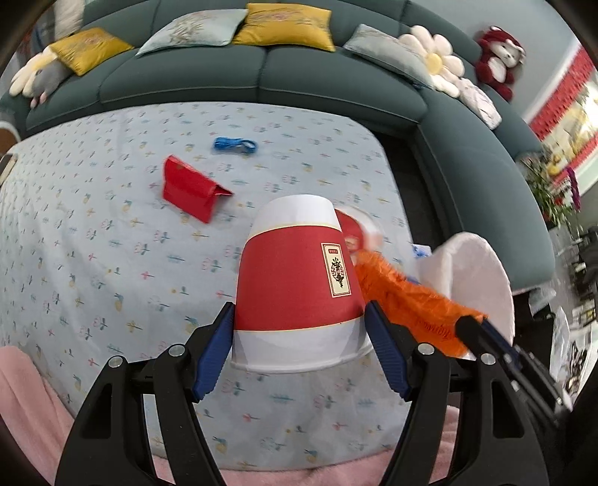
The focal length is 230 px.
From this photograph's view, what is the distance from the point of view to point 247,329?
0.101 m

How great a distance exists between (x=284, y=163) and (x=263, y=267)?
0.861 feet

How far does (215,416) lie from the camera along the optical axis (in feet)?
0.572

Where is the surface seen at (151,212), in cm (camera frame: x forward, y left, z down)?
(25.8, 19.7, -4.1)

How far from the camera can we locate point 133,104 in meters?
0.601

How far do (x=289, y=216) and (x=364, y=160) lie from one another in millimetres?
318

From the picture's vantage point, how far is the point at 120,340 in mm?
181

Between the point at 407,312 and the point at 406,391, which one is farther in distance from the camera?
the point at 407,312

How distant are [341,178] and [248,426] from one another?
13.96 inches

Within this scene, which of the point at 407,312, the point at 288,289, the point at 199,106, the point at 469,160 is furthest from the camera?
the point at 469,160

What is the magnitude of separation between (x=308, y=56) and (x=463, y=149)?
67.7 centimetres

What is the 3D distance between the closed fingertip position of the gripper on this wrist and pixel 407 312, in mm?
88

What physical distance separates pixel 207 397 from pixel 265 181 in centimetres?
28.1

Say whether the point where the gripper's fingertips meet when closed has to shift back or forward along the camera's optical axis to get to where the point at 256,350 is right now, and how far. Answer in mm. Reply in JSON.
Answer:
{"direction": "back", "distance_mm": 35}

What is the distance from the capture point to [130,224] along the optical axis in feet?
0.799

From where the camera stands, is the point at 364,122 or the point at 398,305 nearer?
the point at 398,305

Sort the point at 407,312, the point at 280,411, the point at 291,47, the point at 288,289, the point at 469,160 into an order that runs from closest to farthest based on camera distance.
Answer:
the point at 288,289, the point at 407,312, the point at 280,411, the point at 469,160, the point at 291,47

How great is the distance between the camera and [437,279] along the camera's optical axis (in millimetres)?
268

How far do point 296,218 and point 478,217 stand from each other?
690 millimetres

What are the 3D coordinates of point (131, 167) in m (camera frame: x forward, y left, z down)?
(0.281, 0.268, -0.121)

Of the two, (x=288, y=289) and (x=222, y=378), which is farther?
(x=222, y=378)

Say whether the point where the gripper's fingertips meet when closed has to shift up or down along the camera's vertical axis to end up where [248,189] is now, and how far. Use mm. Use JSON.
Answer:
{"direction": "up", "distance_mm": 108}

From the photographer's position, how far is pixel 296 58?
66.1 cm

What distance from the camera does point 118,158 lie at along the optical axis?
0.282m

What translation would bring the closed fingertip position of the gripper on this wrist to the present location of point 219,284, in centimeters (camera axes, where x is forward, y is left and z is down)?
(10.9, 8.7, 1.0)

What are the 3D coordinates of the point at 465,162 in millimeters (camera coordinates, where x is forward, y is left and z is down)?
(605, -569, -278)

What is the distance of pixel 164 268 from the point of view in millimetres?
232
